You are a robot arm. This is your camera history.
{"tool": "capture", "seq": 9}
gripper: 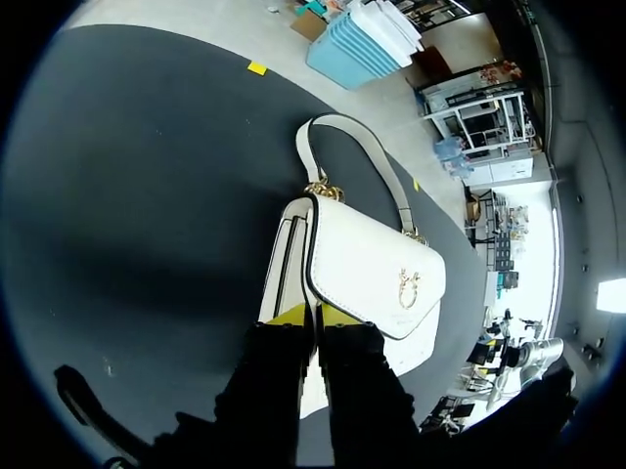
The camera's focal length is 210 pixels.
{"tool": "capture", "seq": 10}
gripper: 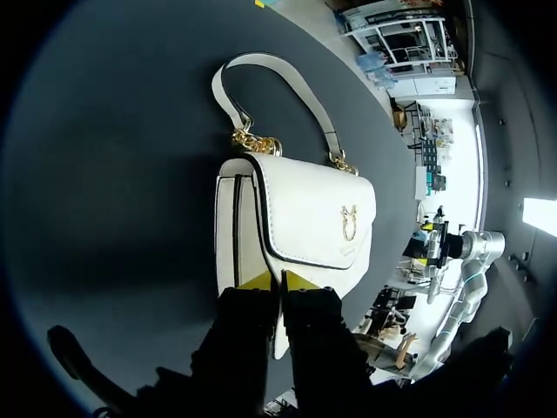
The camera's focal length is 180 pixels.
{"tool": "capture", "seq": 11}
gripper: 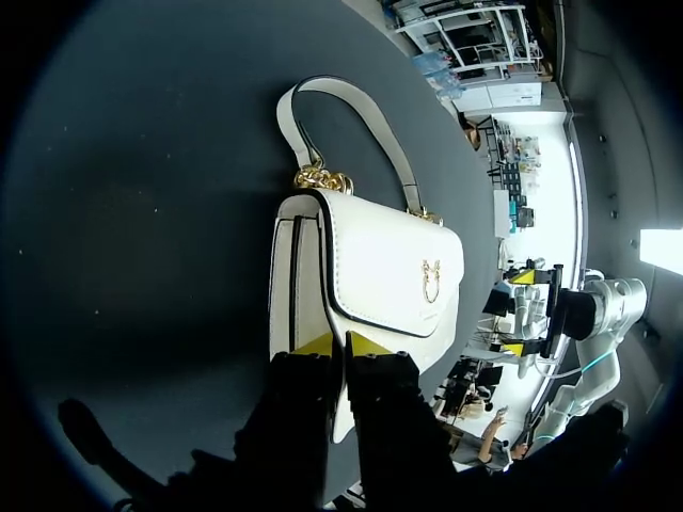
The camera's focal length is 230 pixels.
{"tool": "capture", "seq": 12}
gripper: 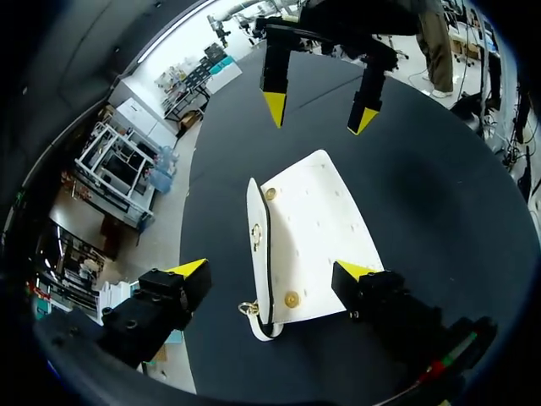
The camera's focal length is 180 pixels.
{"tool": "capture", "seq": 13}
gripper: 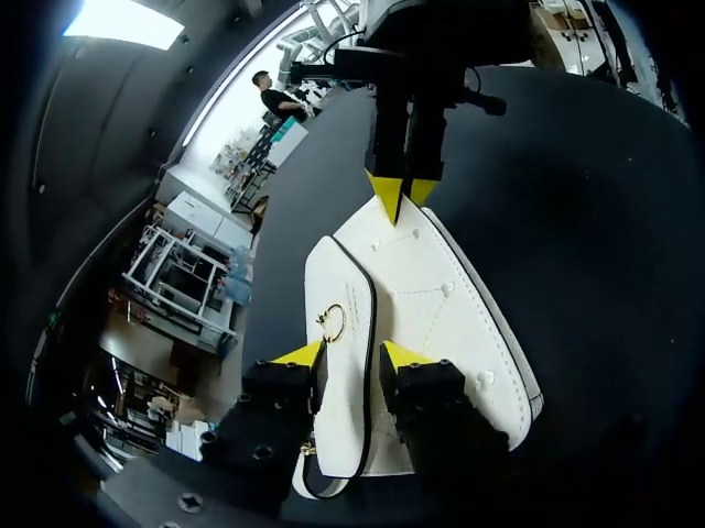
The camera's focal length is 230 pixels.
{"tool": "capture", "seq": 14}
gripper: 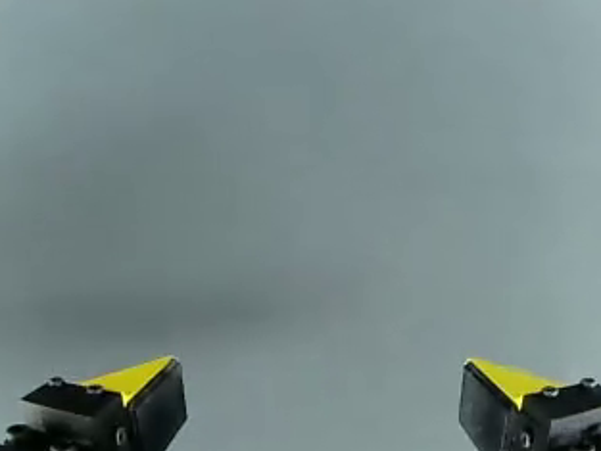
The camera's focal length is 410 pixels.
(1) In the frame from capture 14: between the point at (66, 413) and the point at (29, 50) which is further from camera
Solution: the point at (29, 50)
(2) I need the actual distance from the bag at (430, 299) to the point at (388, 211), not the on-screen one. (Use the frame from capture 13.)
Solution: 74 millimetres
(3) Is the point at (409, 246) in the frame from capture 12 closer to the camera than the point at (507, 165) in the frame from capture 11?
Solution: yes
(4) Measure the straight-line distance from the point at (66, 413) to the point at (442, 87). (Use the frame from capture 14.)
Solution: 241 millimetres
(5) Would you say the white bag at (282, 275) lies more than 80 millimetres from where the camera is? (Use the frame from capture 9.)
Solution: yes
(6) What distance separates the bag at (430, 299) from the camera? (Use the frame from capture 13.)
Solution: 110 millimetres
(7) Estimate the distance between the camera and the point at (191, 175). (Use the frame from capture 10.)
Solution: 120 millimetres
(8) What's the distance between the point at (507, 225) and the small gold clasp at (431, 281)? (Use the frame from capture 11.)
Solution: 1449 millimetres
